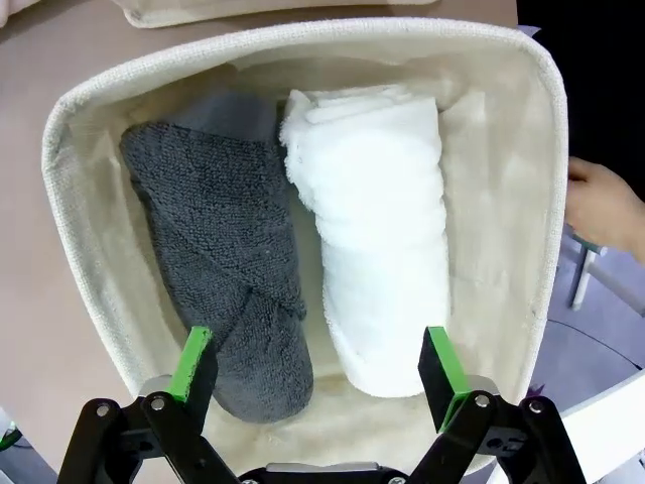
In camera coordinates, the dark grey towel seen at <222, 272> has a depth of 18 cm.
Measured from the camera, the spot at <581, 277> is 139 cm away.
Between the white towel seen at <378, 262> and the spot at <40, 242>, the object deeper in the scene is the spot at <40, 242>.
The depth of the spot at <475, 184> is 22 cm.
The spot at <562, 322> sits 149 cm from the camera.
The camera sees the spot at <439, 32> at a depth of 11 cm.
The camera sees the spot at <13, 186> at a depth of 21 cm.
